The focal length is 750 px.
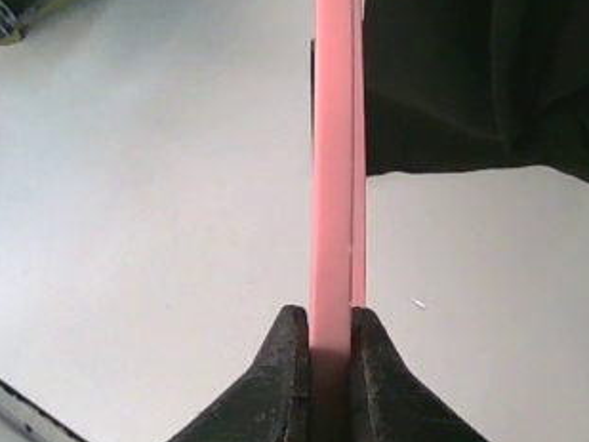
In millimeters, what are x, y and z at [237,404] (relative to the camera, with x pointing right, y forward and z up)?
(-7, 95, -23)

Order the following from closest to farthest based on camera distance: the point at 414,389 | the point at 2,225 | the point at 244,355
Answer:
the point at 414,389 < the point at 244,355 < the point at 2,225

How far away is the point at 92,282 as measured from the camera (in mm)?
538

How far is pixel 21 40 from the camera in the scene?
2.175 feet

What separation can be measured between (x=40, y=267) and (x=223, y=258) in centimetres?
14.6

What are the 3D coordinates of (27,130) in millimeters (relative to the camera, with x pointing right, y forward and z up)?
(-216, 619, 73)

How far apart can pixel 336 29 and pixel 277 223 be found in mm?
378

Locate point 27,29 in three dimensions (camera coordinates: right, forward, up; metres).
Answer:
(-0.231, 0.663, 0.166)

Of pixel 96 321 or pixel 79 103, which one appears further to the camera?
pixel 79 103

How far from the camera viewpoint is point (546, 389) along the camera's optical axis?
41.0 centimetres

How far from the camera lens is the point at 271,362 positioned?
11.1 centimetres

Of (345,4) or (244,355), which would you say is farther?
(244,355)

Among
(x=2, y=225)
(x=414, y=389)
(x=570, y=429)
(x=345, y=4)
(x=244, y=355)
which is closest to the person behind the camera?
(x=414, y=389)

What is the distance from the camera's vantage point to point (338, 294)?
11.8 cm

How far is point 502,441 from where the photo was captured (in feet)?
1.34

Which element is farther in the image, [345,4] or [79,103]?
[79,103]

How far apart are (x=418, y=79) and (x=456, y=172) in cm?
11.3

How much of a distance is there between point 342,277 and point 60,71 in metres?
0.57

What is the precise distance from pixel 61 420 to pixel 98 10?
0.35 m

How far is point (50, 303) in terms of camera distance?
1.781 feet

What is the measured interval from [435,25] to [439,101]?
5.9 centimetres

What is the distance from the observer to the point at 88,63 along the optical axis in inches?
24.66

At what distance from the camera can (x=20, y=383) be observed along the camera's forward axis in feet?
1.72
